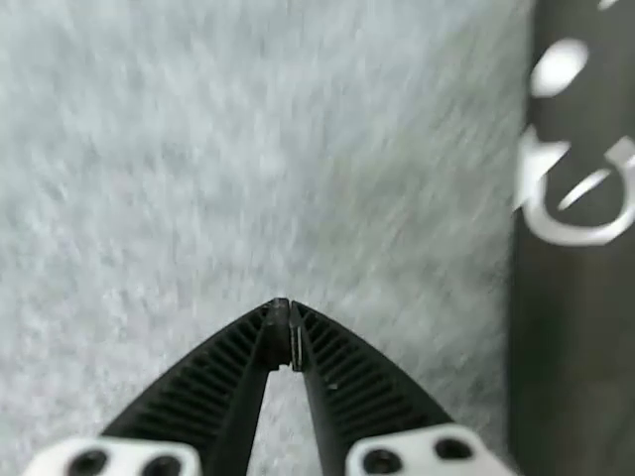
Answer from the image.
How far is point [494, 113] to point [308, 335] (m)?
0.088 metres.
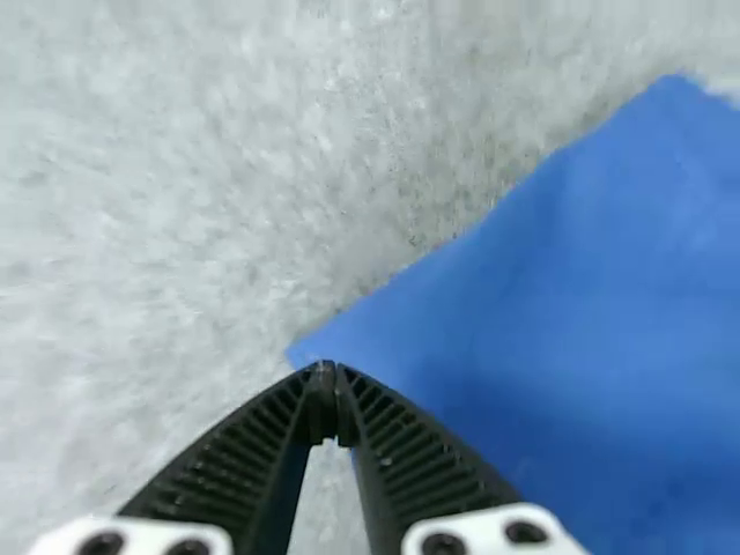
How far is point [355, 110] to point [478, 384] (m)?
0.105 metres.
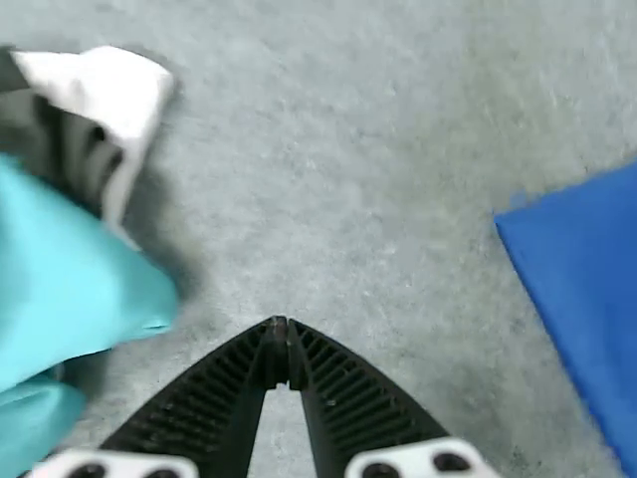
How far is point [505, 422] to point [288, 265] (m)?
0.146 metres.
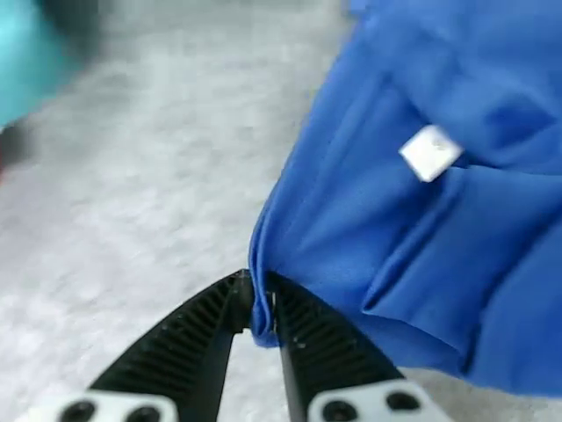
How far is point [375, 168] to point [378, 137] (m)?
0.011 metres.
